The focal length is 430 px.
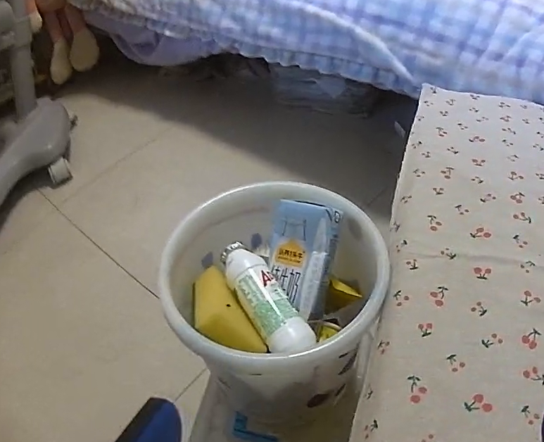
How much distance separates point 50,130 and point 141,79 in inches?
18.39

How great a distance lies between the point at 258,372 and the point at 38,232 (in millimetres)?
802

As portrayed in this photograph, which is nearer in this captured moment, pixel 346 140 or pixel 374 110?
pixel 346 140

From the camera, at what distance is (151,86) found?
53.05 inches

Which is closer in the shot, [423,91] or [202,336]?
[202,336]

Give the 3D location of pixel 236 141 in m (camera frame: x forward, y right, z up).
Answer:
(1.038, -0.090, 0.191)

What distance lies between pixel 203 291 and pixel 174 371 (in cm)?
32.3

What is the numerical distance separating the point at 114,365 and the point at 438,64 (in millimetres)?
684

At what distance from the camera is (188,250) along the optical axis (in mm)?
383

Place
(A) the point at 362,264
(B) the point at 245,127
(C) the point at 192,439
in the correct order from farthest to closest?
(B) the point at 245,127, (C) the point at 192,439, (A) the point at 362,264

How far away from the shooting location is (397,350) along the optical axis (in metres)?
0.268

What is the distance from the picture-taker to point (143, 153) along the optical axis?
3.445ft

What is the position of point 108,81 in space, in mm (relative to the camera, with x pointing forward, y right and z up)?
(1437, -602, 509)

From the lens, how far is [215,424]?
425 mm

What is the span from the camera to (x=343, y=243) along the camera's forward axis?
401mm

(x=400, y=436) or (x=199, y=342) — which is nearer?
(x=400, y=436)

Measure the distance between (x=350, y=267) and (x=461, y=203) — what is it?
121 millimetres

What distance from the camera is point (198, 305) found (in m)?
0.334

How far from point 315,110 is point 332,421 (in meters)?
0.860

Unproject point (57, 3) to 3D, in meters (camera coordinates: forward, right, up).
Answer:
(1.191, -0.747, 0.736)

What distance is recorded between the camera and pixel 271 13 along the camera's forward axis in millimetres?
790

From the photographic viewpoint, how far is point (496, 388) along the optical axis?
0.227 meters

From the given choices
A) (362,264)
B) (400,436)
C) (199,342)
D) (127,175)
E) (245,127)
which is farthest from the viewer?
(245,127)
